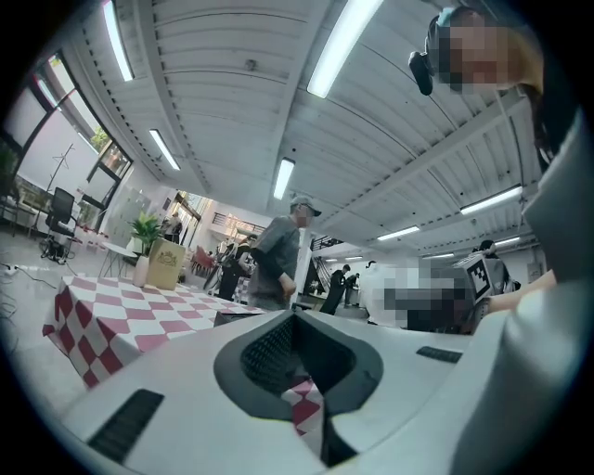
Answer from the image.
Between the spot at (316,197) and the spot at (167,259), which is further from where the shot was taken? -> When the spot at (167,259) and the spot at (316,197) are compared by camera distance, the farther is the spot at (316,197).
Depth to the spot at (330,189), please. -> The camera is separated from the spot at (330,189) by 2.91 m.
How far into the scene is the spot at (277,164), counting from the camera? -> Measured from the camera, the spot at (277,164) is 2.51 m away.
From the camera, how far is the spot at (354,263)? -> The image puts the spot at (354,263) at a depth of 5.16 m.
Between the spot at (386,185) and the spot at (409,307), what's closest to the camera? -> Of the spot at (386,185) and the spot at (409,307), the one in front from the camera's view is the spot at (409,307).
